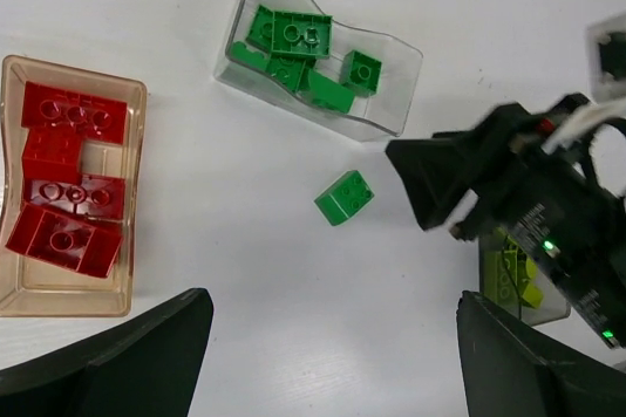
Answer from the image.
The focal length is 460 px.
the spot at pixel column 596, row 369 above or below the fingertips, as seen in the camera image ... Below.
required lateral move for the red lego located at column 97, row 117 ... Left.
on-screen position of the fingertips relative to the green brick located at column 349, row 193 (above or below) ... Below.
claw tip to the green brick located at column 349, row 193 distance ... 28.9 centimetres.
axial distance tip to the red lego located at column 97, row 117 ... 20.3 centimetres.
